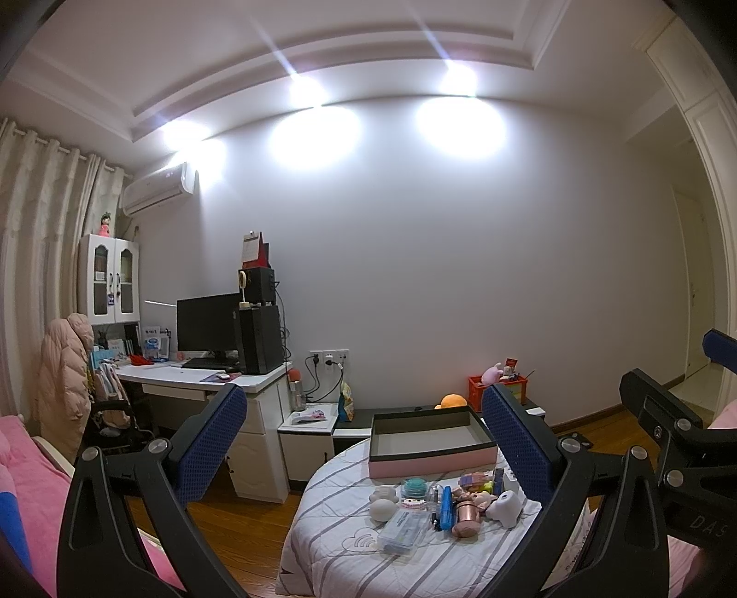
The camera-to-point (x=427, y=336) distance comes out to 5.5 ft.
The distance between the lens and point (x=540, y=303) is 5.2 ft.
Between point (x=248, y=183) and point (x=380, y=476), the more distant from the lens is point (x=248, y=183).
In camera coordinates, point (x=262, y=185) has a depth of 5.8 ft.
